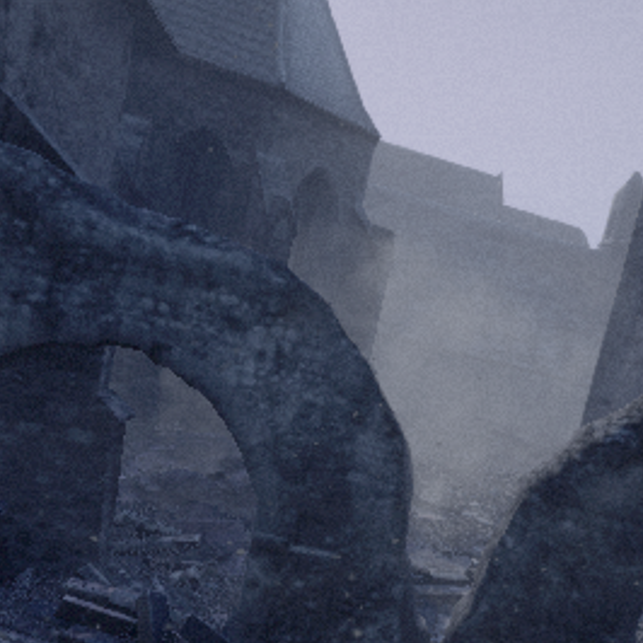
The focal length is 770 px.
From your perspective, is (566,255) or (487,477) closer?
(487,477)

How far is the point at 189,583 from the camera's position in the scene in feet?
30.7

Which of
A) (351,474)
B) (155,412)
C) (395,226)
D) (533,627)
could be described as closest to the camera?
(533,627)

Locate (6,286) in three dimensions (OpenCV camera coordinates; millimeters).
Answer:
(-2519, -175, 7457)

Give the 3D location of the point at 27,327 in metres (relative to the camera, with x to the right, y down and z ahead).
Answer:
(-2.38, 0.16, 7.44)

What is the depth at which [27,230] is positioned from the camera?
7457mm

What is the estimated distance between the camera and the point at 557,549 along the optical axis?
606cm

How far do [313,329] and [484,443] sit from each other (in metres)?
19.1

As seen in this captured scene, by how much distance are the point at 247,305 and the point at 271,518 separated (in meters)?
1.92

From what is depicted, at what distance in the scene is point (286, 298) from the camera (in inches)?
288

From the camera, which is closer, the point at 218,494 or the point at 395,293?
the point at 218,494

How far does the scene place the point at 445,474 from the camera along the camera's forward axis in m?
18.2

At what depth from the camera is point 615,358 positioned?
14513 millimetres

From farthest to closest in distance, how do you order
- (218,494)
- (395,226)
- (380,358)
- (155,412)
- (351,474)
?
(395,226) → (380,358) → (155,412) → (218,494) → (351,474)

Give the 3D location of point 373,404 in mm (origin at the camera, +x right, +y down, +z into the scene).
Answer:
(493, 786, 7262)

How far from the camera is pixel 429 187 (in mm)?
49748

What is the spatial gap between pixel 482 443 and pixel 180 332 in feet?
63.4

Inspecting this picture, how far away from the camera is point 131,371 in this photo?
613 inches

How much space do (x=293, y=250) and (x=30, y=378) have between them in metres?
10.6

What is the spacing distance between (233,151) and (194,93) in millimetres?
1212

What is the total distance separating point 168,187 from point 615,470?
13.5 m

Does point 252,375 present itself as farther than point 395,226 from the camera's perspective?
No

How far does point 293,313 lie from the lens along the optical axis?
7.30 meters
